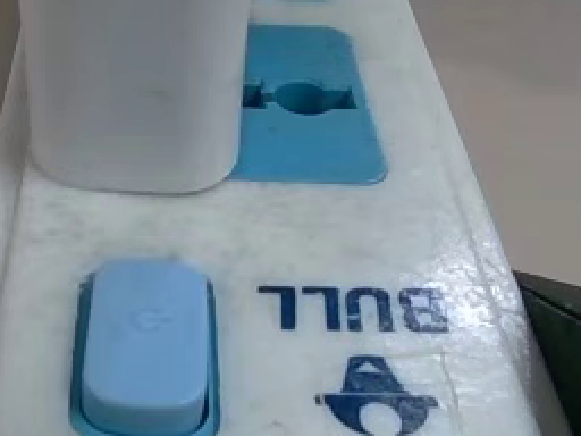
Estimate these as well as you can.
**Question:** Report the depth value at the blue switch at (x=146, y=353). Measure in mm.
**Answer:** 77mm

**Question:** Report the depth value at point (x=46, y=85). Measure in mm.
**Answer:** 88mm

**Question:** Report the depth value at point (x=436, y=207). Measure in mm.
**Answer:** 102mm

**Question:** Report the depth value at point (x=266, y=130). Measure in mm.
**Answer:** 108mm

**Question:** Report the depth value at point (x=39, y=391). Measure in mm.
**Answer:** 75mm

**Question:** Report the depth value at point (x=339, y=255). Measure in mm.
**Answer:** 94mm

